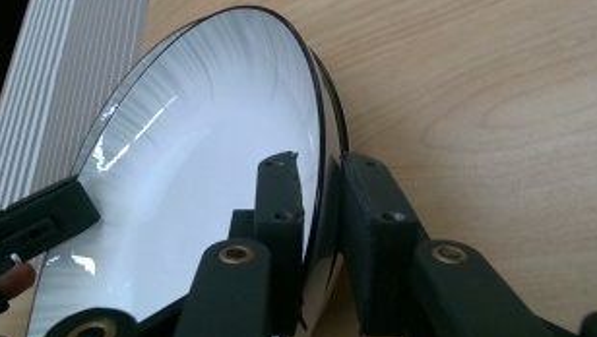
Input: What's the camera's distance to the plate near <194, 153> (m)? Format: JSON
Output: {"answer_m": 0.201}
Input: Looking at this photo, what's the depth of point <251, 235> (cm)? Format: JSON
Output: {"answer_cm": 8.2}
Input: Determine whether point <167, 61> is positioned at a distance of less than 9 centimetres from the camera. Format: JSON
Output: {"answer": false}
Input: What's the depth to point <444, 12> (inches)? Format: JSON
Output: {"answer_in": 6.6}
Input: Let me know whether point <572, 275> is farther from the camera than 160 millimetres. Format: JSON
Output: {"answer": false}
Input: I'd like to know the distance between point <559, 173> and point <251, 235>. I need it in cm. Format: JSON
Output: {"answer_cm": 10.0}
